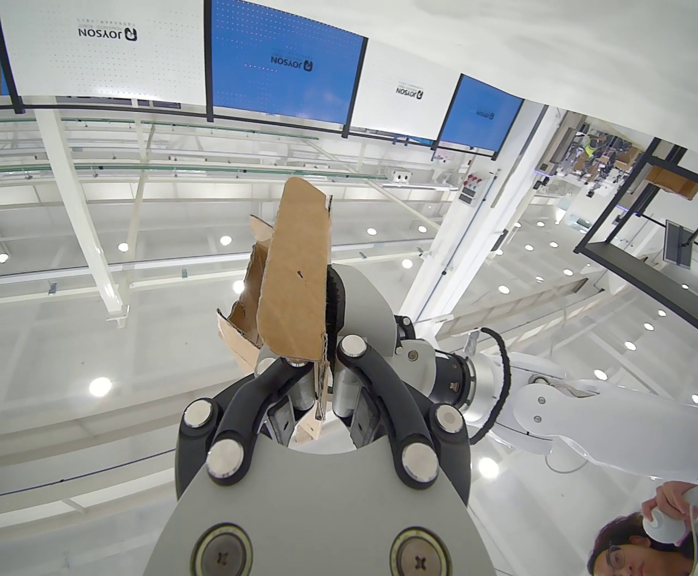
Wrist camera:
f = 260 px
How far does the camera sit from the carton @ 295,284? 3.6 in
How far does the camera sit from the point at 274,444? 2.4 in
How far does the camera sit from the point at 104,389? 116.2 in
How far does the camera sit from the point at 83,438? 108.2 in
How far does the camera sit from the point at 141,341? 130.9 in
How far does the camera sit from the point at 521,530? 101.6 in
